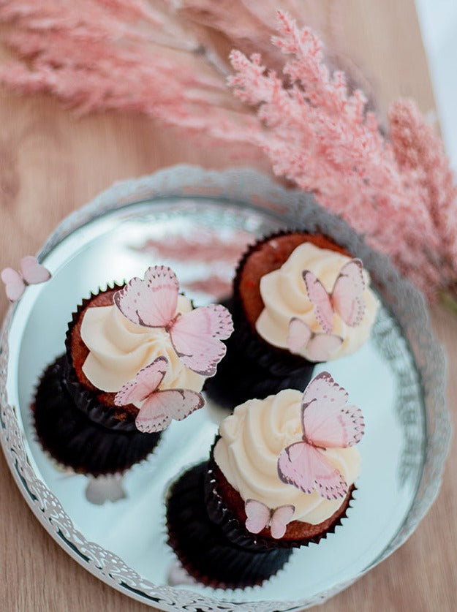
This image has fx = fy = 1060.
Measured along its longest side, the small pink butterfly located at (x=320, y=436) is about 5.0 centimeters.
The butterfly wing located at (x=330, y=414) is roughly 2.4 centimeters across.
For the dark paper cupcake liner located at (x=239, y=526), the width is 5.8 centimeters.
A gripper closing on the cream frosting located at (x=264, y=450) needs an opening of about 6.5 centimeters.
The z-distance from the camera to the cream frosting located at (x=264, y=450) is 48.0 centimeters.
The distance between the camera and the small pink butterfly located at (x=320, y=436) comes out to 45.8 centimeters.
